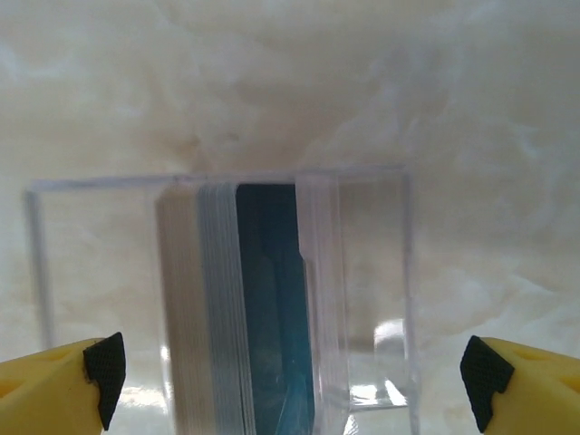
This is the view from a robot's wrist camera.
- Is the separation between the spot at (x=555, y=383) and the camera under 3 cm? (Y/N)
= N
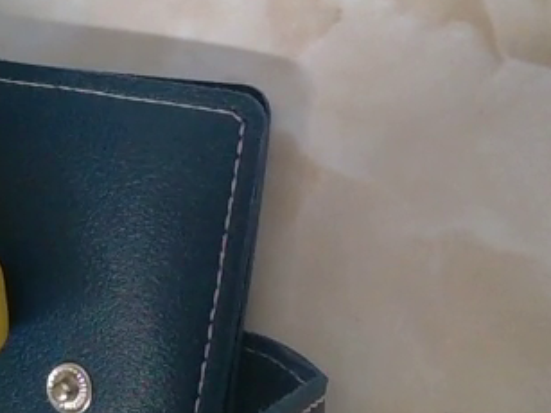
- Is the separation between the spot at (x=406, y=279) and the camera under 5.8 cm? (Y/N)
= N
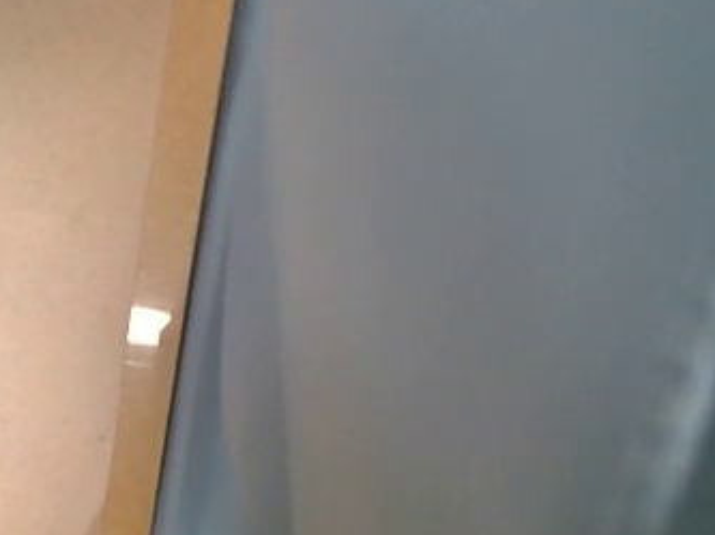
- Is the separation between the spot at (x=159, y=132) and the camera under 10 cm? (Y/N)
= Y
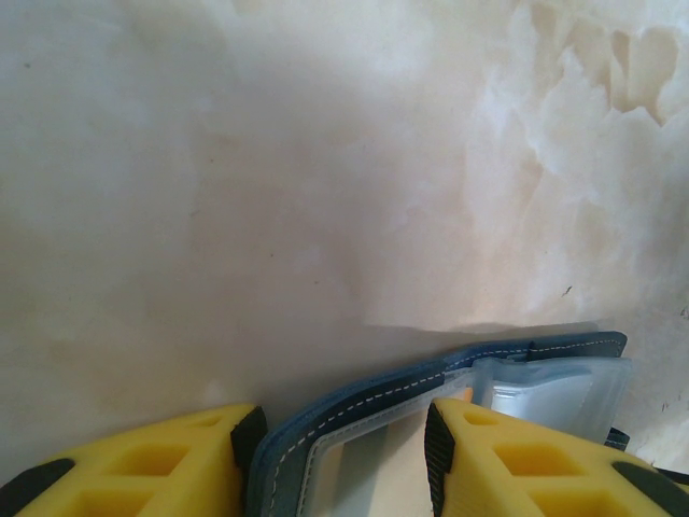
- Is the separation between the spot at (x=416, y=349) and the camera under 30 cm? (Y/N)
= Y
